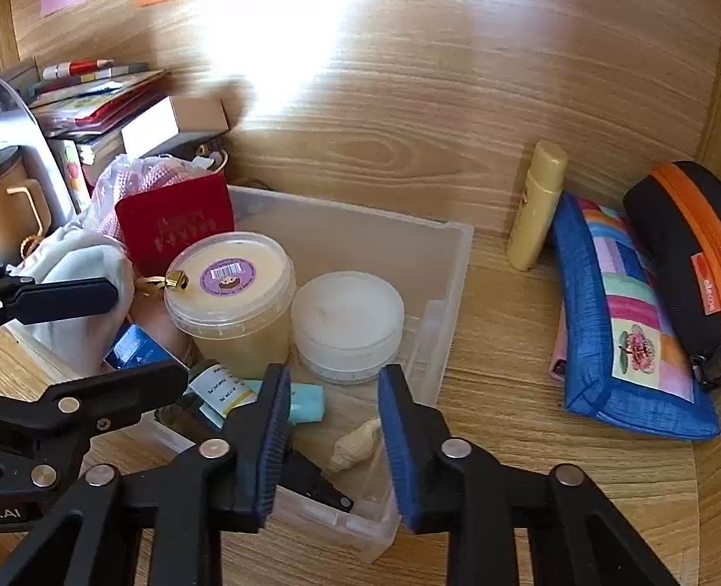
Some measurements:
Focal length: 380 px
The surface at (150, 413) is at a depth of 4.9 inches.
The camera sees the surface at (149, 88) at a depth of 11.2 inches.
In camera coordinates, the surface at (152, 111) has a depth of 10.0 inches.
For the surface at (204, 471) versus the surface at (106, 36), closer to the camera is the surface at (204, 471).
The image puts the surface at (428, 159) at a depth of 12.0 inches.
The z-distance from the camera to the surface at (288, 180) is 13.8 inches.
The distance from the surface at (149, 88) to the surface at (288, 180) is 6.7 inches.
